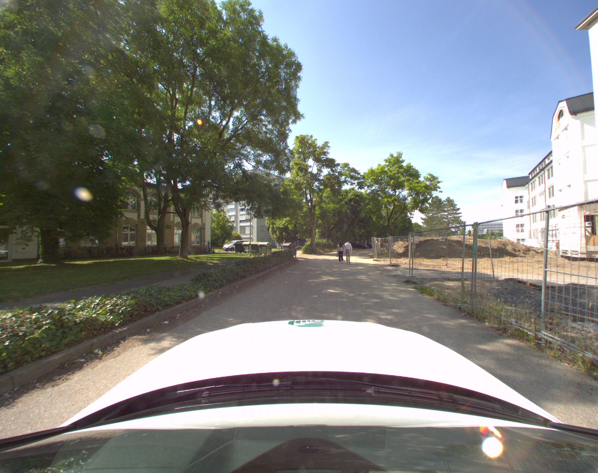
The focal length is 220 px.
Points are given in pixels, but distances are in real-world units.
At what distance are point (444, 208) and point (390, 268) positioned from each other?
74.4 meters

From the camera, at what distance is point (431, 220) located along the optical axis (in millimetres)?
77697

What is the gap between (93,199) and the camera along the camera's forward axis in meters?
13.2

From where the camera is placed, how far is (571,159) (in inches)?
1109

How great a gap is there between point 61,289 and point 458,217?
3379 inches

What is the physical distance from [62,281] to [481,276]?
1671cm

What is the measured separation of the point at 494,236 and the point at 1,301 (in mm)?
42033

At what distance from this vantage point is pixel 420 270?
504 inches

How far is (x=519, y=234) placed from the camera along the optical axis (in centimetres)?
6289

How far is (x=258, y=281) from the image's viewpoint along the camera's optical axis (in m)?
8.35

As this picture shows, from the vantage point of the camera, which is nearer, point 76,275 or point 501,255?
point 76,275

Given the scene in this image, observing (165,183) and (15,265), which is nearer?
(165,183)

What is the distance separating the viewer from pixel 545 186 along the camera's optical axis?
48.7 m

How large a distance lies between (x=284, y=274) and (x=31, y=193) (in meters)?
11.1

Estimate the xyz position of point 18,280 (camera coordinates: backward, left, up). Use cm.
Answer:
(-745, 948, -151)

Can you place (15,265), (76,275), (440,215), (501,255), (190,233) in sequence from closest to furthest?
(76,275) → (15,265) → (501,255) → (190,233) → (440,215)

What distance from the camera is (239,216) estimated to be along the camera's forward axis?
59835 millimetres

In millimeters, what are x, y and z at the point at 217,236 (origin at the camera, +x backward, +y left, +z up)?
(-45639, 17398, -307)

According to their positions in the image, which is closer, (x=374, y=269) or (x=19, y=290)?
(x=19, y=290)

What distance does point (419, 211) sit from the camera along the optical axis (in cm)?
2224

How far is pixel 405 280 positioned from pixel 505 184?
86869 mm

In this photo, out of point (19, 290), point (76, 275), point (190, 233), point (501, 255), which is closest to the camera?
point (19, 290)

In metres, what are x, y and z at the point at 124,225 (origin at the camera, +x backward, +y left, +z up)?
(-23.04, 18.38, 0.93)
